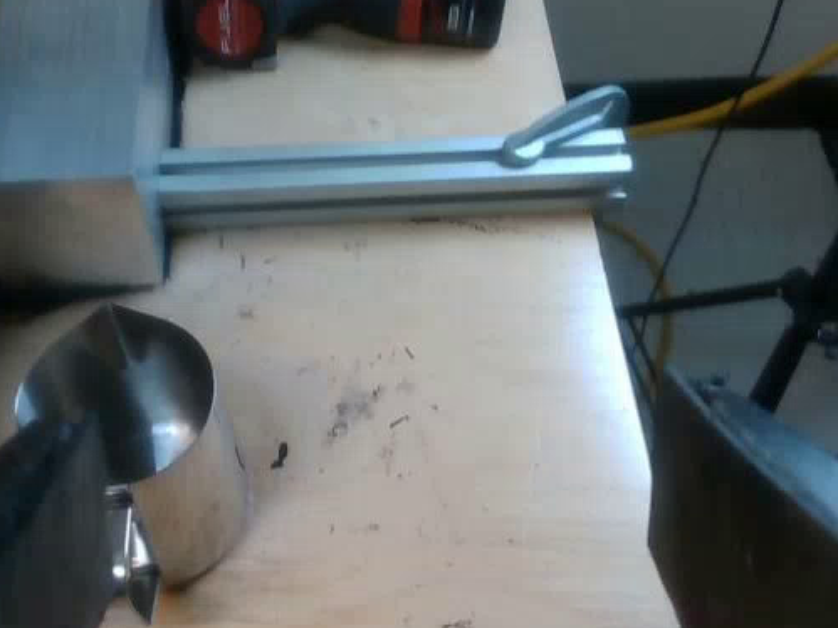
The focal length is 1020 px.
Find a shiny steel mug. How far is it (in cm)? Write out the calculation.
Position in the image: (130, 370)
Edge pixels: (75, 329), (219, 558)
Span in the image = √((219 − 75)² + (558 − 329)²) = 271 px
Physical span ≈ 11.2 cm
Distance = focal length × physical span / span in the image = 1020 × 11.2 / 271 = 42.2 cm
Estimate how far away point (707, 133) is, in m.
1.679
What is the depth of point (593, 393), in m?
0.479
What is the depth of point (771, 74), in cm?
155.8
